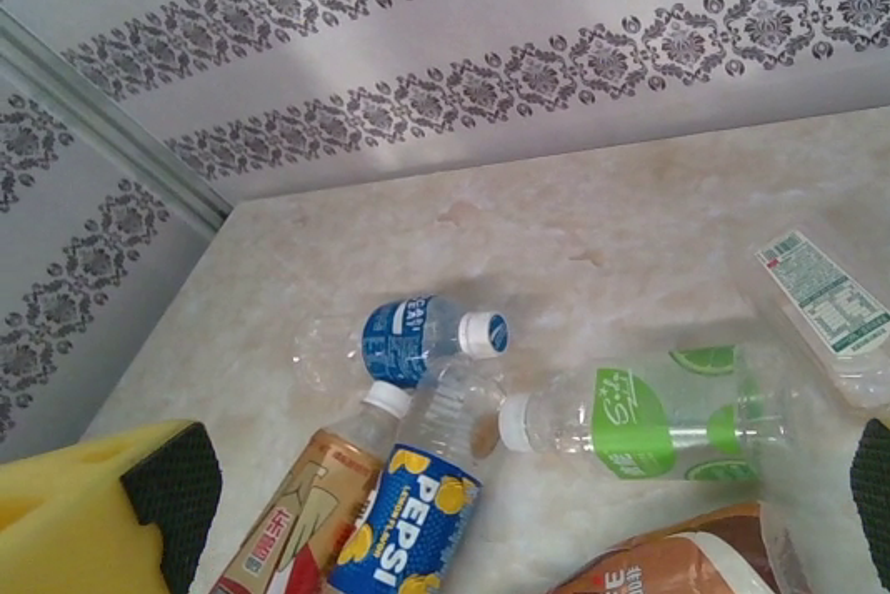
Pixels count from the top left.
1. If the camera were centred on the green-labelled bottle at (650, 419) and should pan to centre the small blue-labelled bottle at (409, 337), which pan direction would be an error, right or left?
right
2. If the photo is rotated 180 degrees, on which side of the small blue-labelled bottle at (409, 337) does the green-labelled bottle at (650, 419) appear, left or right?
left
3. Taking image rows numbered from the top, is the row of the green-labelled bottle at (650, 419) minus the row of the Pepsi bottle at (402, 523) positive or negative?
negative
